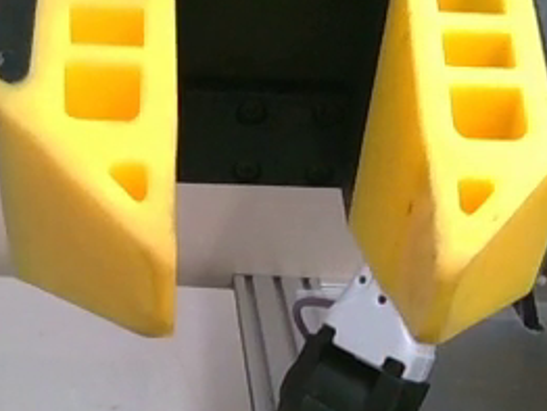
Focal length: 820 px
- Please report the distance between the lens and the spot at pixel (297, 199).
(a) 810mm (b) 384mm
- a
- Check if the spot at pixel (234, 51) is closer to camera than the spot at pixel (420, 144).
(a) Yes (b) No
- b
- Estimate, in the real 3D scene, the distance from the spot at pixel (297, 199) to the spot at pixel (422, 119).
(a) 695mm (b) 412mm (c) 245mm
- a
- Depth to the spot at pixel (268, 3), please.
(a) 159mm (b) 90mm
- a
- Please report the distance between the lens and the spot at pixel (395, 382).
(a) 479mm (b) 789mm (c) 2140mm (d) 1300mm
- a
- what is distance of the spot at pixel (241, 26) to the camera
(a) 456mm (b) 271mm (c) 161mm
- c
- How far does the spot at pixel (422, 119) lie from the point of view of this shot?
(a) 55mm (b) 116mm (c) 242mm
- b
